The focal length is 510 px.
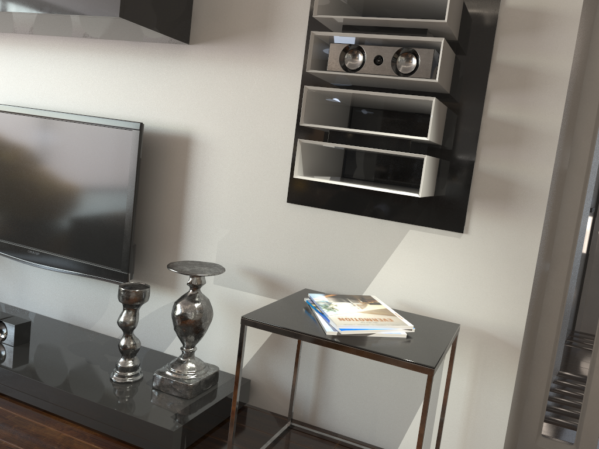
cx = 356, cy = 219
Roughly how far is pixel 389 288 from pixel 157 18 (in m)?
1.35

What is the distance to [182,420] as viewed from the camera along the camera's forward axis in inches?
70.0

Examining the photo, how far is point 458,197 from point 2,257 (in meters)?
2.32

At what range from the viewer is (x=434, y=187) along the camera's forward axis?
1819 millimetres

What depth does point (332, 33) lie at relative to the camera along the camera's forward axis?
1705mm

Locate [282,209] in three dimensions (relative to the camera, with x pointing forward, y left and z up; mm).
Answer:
(2057, 293, 42)

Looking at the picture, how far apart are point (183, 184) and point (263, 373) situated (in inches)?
34.3

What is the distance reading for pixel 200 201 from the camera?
7.18 feet

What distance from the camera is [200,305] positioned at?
76.7 inches

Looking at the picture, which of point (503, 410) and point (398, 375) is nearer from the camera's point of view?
point (503, 410)

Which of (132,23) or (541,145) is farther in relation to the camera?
(132,23)

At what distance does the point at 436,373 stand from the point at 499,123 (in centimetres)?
92

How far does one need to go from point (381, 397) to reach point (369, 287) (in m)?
0.42

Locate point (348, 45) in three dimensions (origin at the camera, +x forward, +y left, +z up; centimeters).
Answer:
(171, 3, 58)

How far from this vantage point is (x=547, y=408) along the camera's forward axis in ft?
6.71

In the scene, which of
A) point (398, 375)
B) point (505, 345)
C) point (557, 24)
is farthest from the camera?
point (398, 375)

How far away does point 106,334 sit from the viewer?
2.41 metres

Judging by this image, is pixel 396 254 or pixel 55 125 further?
pixel 55 125

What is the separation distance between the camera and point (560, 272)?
1984mm

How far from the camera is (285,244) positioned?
2062mm

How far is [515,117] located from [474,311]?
2.25 feet

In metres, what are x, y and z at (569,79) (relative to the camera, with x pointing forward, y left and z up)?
(1.67, -0.69, 0.45)

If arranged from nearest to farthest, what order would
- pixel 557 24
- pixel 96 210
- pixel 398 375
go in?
pixel 557 24 < pixel 398 375 < pixel 96 210
